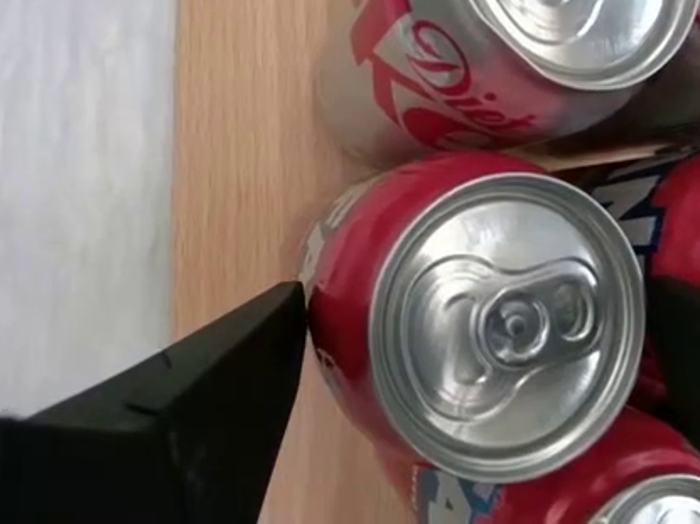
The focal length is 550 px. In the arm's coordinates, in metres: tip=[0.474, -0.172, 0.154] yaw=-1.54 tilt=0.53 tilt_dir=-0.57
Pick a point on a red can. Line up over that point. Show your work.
Red can: at (503, 337)
Spot straight below the gripper: (480, 314)
Gap right in the picture ≈ -0.004 m
Gap up in the picture ≈ -0.003 m
Picture right, in the arm's axes = (cos(yaw), sin(yaw)) = (cos(-1.54), sin(-1.54)) = (0.031, -1.000)
Picture up, in the arm's axes = (-sin(yaw), cos(yaw)) = (1.000, 0.031)
Move = gap right × picture right + gap up × picture up = -0.004 × (0.031, -1.000) + (-0.003) × (1.000, 0.031) = (-0.003, 0.004) m
Goal = tip + move = (0.474, -0.172) + (-0.003, 0.004) = (0.471, -0.168) m
Length of the move = √((-0.003)² + 0.004²) = 0.005 m
Lined up before moving (within 0.02 m)? 0.005 < 0.02, so yes
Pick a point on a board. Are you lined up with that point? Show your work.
Board: at (240, 118)
Spot straight below the gripper: (480, 314)
Gap right in the picture ≈ -0.048 m
Gap up in the picture ≈ 0.063 m
Picture right, in the arm's axes = (cos(yaw), sin(yaw)) = (cos(-1.54), sin(-1.54)) = (0.031, -1.000)
Picture up, in the arm's axes = (-sin(yaw), cos(yaw)) = (1.000, 0.031)
Move = gap right × picture right + gap up × picture up = -0.048 × (0.031, -1.000) + 0.063 × (1.000, 0.031) = (0.062, 0.050) m
Goal = tip + move = (0.474, -0.172) + (0.062, 0.050) = (0.536, -0.122) m
Length of the move = √(0.062² + 0.050²) = 0.080 m
Lined up (within 0.02 m)? 0.080 ≥ 0.02, so no
